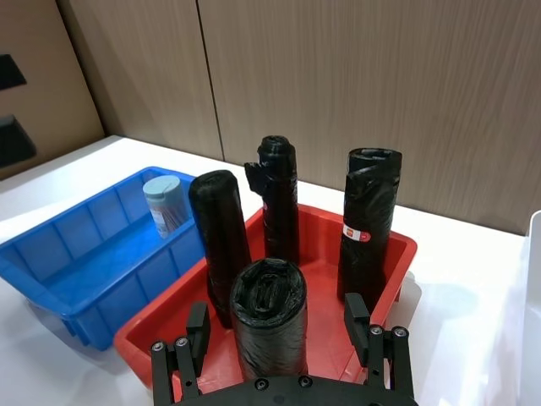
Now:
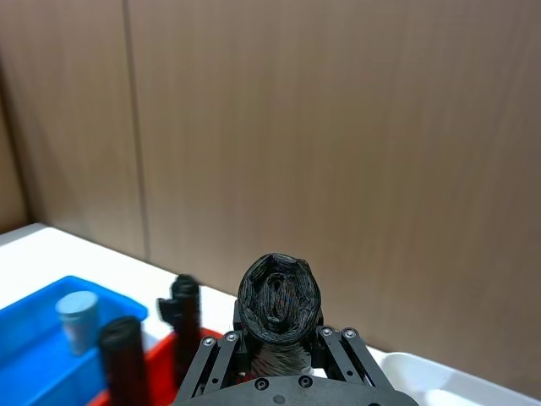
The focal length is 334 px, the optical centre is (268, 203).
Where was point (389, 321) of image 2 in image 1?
[517, 196]
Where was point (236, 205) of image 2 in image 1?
[319, 74]
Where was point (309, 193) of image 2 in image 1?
[416, 38]
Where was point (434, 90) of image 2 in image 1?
out of view
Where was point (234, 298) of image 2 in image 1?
[319, 188]
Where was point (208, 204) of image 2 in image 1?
[286, 80]
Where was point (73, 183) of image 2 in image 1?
[140, 85]
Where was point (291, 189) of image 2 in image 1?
[390, 39]
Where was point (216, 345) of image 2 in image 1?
on the gripper
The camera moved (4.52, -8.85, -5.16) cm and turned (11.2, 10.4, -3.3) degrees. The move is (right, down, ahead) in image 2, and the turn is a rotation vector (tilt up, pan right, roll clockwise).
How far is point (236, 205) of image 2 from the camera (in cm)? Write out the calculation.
Match in image 1: (319, 74)
Lens distortion: small
With the camera's turn undone = (319, 74) rotated by (-11.2, -10.4, 3.3) degrees = (262, 147)
Parallax in y = 147 - 205 = -58 px
Pixels from centre = 147 - 203 = -56 px
Depth = (focal length · move down - pixels from centre · move ahead) / parallax = (334 · (-8.85) - (-56) · (-5.16)) / (-58) = (-2955.9 - 288.96) / (-58) = -3244.86 / (-58) = 55.9 cm
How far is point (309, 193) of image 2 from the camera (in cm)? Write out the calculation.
Match in image 1: (416, 38)
Lens distortion: small
With the camera's turn undone = (416, 38) rotated by (-11.2, -10.4, 3.3) degrees = (347, 126)
Parallax in y = 126 - 193 = -67 px
Pixels from centre = 126 - 203 = -77 px
Depth = (focal length · move down - pixels from centre · move ahead) / parallax = (334 · (-8.85) - (-77) · (-5.16)) / (-67) = (-2955.9 - 397.32) / (-67) = -3353.22 / (-67) = 50.0 cm
